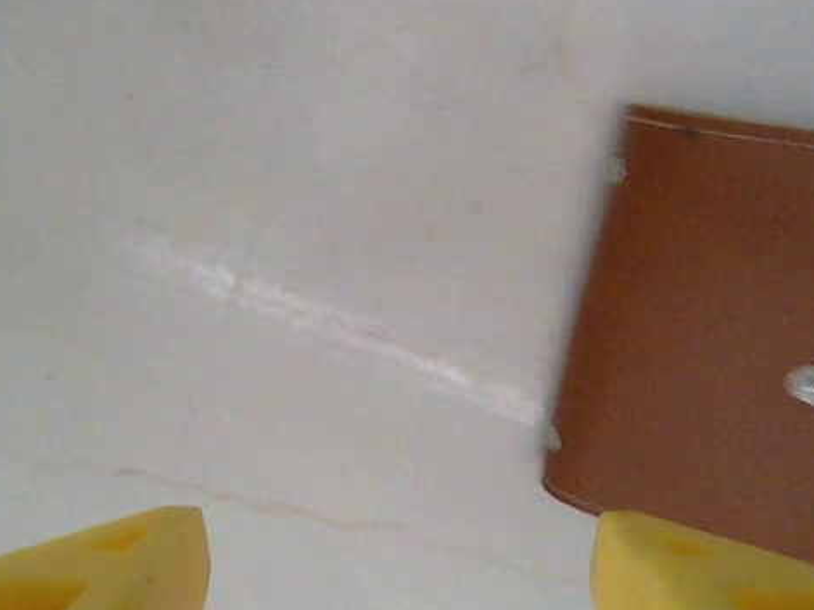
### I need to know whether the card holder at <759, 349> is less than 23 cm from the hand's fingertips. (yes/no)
Yes

